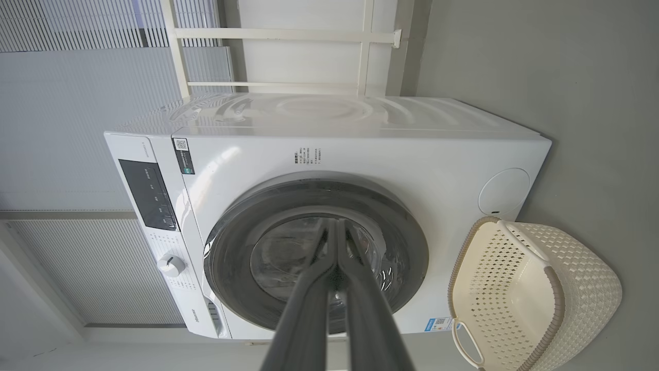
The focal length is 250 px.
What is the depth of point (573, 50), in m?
0.407
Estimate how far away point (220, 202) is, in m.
0.463
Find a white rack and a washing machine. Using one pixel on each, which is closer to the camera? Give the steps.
White rack: pixel (362, 36), depth ≈ 101.1 cm
Washing machine: pixel (245, 165), depth ≈ 42.9 cm
Compare the depths: 42.9 < 101.1
Closer: washing machine
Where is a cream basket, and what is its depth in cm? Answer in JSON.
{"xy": [536, 290], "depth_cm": 49.8}
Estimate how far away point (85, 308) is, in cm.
180.0
